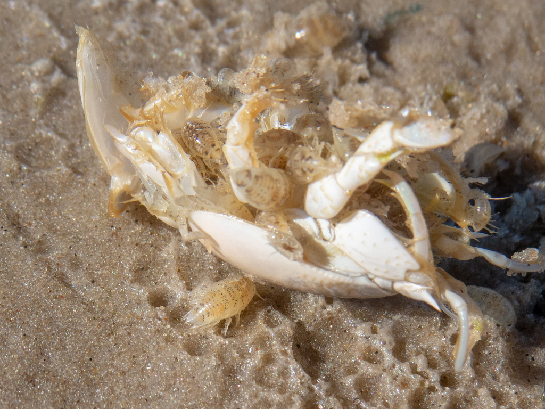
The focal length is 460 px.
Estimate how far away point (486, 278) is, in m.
0.06
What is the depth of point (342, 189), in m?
0.04
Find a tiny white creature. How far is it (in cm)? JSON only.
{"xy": [221, 302], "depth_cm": 4.7}
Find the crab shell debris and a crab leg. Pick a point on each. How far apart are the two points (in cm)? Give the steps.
Crab shell debris: at (289, 183), depth ~ 4.2 cm
Crab leg: at (440, 277), depth ~ 4.4 cm
Offset in the image plane ~ 1.7 cm
Depth offset = 4.4 - 4.2 = 0.2 cm
Distance = sqrt(offset in the image plane**2 + depth offset**2) = sqrt(1.7**2 + 0.2**2) = 1.7 cm
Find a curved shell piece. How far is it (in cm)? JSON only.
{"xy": [272, 262], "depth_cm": 4.3}
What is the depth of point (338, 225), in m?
0.04
